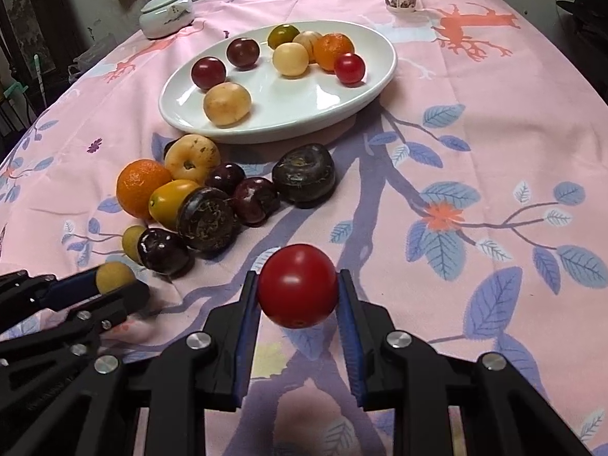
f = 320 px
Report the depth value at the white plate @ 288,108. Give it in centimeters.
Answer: 29.6 cm.
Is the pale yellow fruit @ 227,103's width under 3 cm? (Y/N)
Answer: N.
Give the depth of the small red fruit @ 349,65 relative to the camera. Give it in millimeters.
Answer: 290 mm.
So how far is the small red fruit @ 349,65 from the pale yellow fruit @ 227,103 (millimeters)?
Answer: 122 mm.
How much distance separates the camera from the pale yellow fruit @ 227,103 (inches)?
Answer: 10.8 in.
